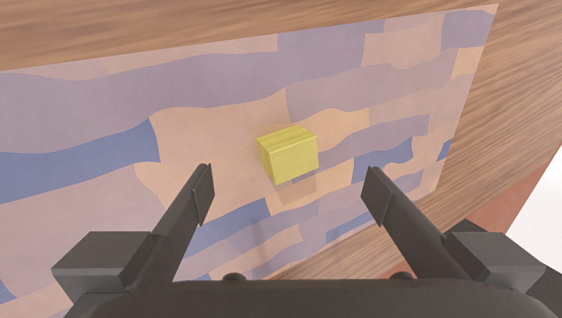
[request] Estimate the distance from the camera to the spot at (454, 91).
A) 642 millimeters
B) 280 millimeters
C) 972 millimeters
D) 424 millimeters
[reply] B)
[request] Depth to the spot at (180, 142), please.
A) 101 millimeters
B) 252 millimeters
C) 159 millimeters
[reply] C)
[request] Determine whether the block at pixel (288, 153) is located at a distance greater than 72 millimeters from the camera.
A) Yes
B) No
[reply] A)
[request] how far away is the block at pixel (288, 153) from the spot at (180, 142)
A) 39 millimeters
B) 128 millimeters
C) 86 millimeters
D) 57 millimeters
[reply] C)
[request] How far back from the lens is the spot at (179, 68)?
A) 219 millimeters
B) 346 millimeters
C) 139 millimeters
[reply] C)
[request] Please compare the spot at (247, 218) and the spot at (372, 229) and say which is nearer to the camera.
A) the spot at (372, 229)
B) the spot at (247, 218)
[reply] B)
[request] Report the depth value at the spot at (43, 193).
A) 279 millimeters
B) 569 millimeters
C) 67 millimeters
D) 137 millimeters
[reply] D)
